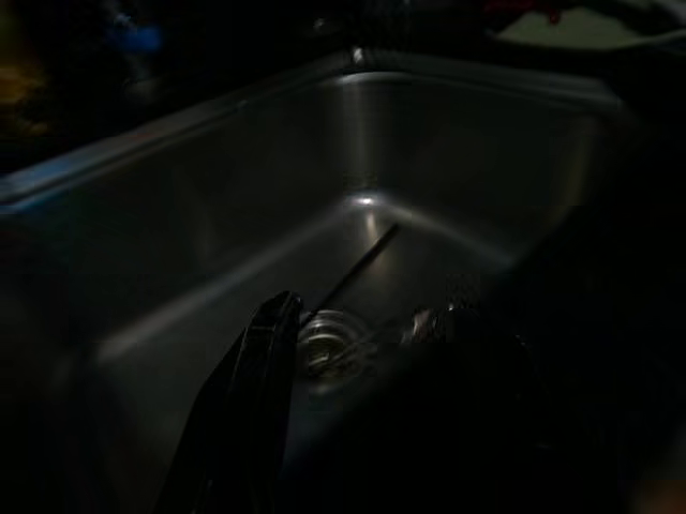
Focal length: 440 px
**Question:** Along the viewing direction, how far away is the drain at pixel (327,341) (cm)? Answer in JSON.
**Answer:** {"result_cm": 48}

**Question:** What distance separates the spot at pixel (580,42) from the camera (cm)? Answer in JSON.
**Answer:** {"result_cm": 43}

**Question:** What distance separates the spot at pixel (99,153) from the camera (cm)? Answer in JSON.
**Answer:** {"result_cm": 41}

